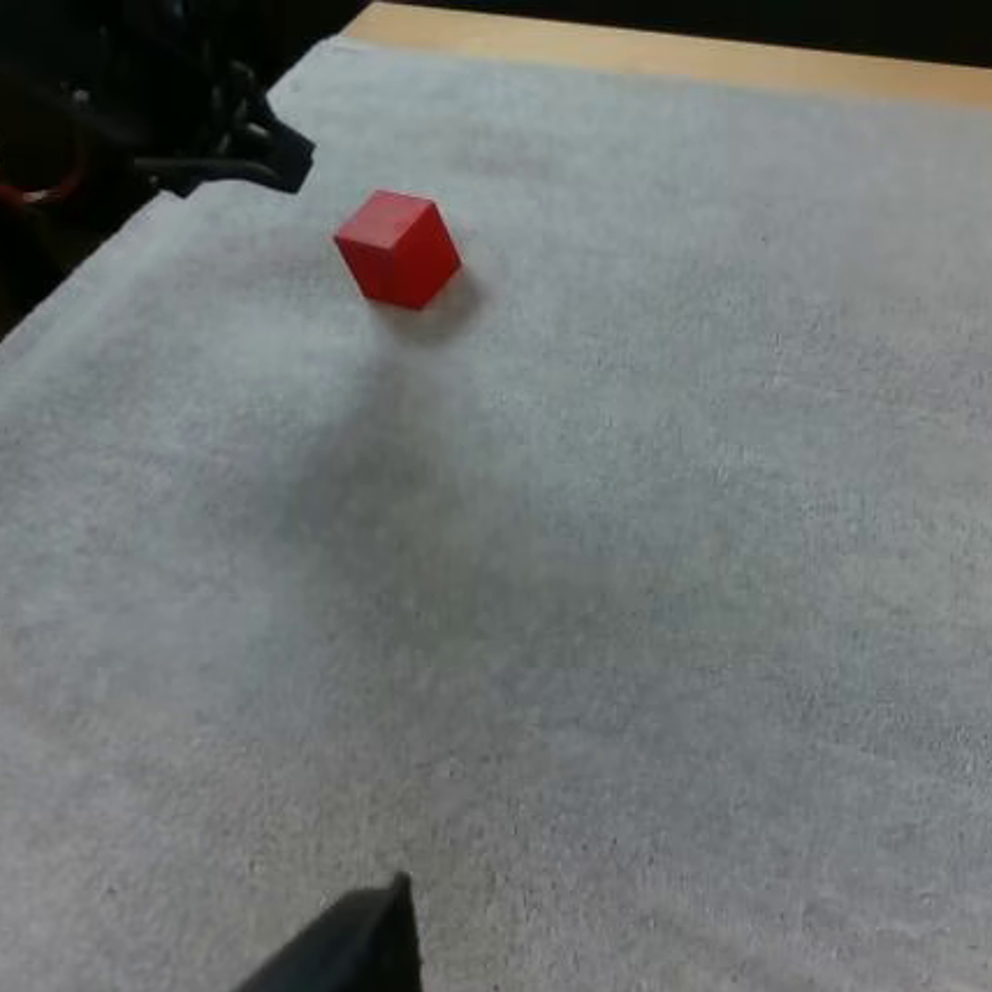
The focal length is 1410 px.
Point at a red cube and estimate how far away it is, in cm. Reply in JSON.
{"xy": [399, 253], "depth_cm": 68.8}
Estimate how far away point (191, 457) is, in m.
0.682
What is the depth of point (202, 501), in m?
0.661
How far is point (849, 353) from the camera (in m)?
0.626
